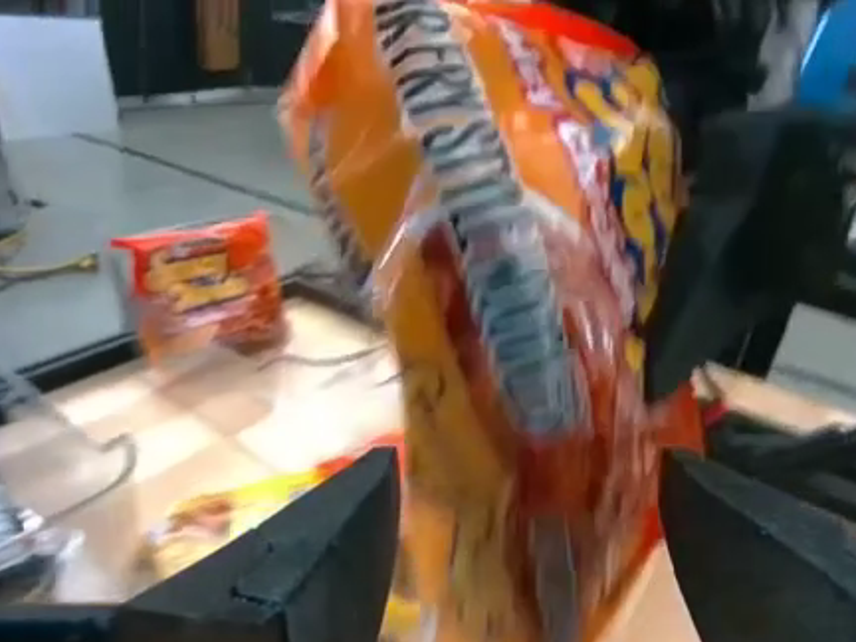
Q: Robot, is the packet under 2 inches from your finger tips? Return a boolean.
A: true
